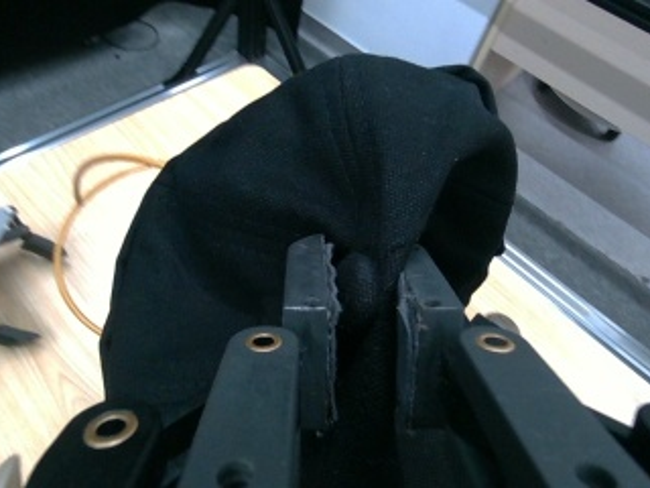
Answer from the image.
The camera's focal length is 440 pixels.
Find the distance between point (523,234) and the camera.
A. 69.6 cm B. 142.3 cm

B. 142.3 cm

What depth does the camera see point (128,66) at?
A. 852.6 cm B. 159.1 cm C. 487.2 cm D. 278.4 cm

B. 159.1 cm

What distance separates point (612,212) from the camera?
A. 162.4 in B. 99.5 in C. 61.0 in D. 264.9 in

C. 61.0 in

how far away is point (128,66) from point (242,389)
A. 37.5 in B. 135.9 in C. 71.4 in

C. 71.4 in

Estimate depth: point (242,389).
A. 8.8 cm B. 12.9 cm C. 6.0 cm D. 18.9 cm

C. 6.0 cm

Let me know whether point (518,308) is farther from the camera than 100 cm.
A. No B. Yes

A. No

